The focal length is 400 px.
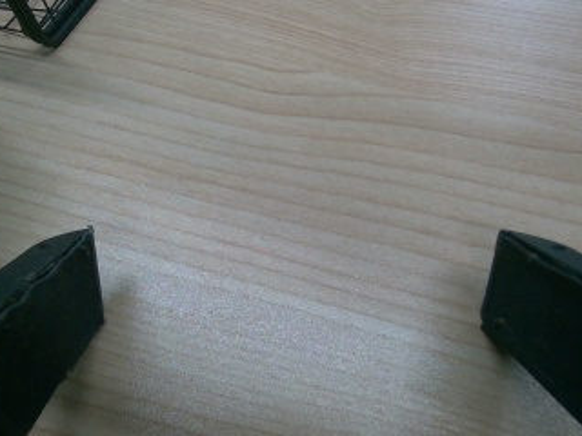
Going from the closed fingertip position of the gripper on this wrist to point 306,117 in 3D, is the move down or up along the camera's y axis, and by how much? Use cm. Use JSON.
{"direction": "up", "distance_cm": 3.8}

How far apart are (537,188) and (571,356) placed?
62mm

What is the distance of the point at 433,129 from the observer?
124 millimetres

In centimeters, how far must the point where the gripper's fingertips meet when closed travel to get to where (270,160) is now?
2.4

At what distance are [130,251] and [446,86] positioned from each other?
4.37 inches

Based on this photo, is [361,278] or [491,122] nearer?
[361,278]

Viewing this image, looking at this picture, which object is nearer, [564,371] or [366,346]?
[564,371]

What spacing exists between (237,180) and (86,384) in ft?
0.207

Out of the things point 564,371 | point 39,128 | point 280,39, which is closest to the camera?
point 564,371

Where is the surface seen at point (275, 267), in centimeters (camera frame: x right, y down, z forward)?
(-0.4, 1.3, 10.1)

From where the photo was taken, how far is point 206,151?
0.380 ft

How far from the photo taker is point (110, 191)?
0.108 metres

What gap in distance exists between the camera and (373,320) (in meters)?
0.097

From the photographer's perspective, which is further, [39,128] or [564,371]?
[39,128]

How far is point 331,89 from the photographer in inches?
5.10

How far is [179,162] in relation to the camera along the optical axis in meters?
0.113

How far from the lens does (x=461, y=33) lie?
145mm

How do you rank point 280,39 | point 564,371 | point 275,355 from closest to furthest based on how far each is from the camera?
point 564,371
point 275,355
point 280,39

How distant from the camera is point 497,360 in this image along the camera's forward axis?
0.095 meters

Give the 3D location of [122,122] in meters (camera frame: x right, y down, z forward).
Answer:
(-0.052, -0.030, 0.119)

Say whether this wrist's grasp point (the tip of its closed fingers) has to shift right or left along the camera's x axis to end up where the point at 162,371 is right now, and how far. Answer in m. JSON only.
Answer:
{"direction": "left", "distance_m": 0.028}

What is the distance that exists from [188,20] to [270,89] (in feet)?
0.148

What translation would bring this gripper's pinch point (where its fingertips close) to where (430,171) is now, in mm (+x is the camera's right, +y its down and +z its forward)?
(41, -20, 5)

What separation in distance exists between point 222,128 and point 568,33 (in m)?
0.128

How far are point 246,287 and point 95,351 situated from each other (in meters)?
0.038

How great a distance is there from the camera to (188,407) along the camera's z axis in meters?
0.085

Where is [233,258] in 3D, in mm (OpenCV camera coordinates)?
(-15, 11, 101)
